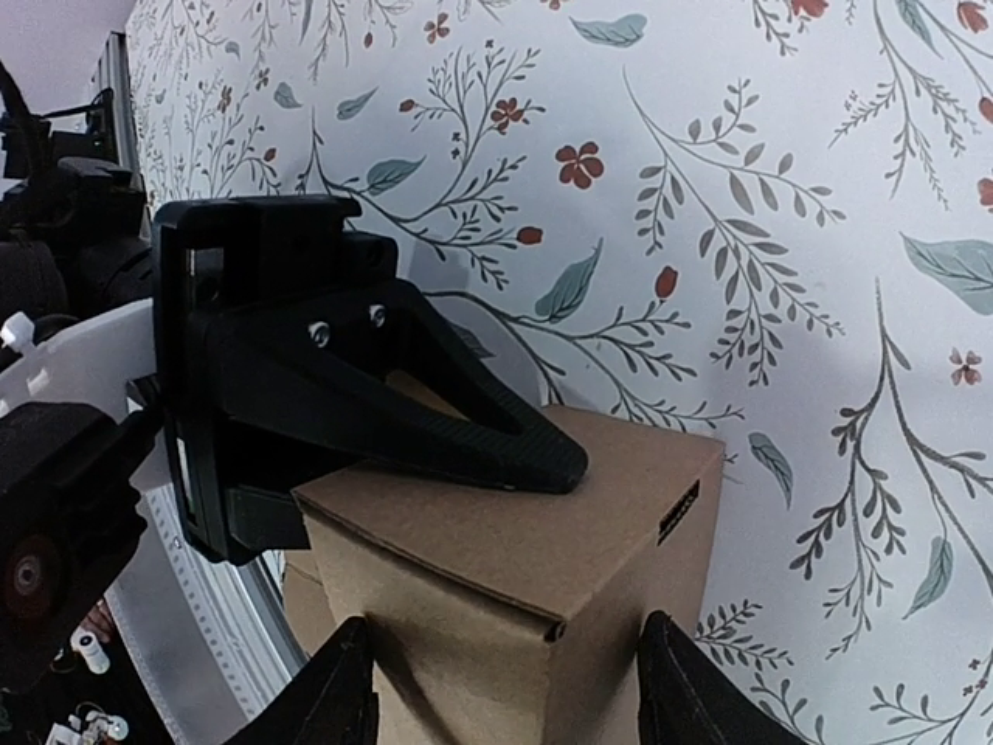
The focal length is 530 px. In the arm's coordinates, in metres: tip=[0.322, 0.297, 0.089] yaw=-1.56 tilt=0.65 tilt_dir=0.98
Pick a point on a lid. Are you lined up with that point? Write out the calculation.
Lid: pixel (539, 551)
Spot straight below the gripper: (505, 642)
Offset right in the image ≈ 0.009 m
Offset up in the image ≈ 0.023 m
Image right, in the arm's axes = (cos(yaw), sin(yaw)) = (cos(-1.56), sin(-1.56)) = (0.011, -1.000)
Image up, in the arm's axes = (-sin(yaw), cos(yaw)) = (1.000, 0.011)
Move = offset right · image right + offset up · image up = 0.009 · (0.011, -1.000) + 0.023 · (1.000, 0.011) = (0.023, -0.009) m
New position = tip + move = (0.322, 0.297) + (0.023, -0.009) = (0.345, 0.288) m
Length of the move = √(0.023² + (-0.009)²) = 0.025 m
Lined up (within 0.02 m)? 0.025 ≥ 0.02, so no
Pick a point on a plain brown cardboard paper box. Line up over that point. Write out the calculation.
Plain brown cardboard paper box: pixel (508, 601)
Spot straight below the gripper: (505, 642)
Offset right in the image ≈ 0.010 m
Offset up in the image ≈ 0.020 m
Image right, in the arm's axes = (cos(yaw), sin(yaw)) = (cos(-1.56), sin(-1.56)) = (0.011, -1.000)
Image up, in the arm's axes = (-sin(yaw), cos(yaw)) = (1.000, 0.011)
Move = offset right · image right + offset up · image up = 0.010 · (0.011, -1.000) + 0.020 · (1.000, 0.011) = (0.020, -0.010) m
New position = tip + move = (0.322, 0.297) + (0.020, -0.010) = (0.342, 0.287) m
Length of the move = √(0.020² + (-0.010)²) = 0.022 m
Lined up before the move (within 0.02 m)? 0.022 ≥ 0.02, so no
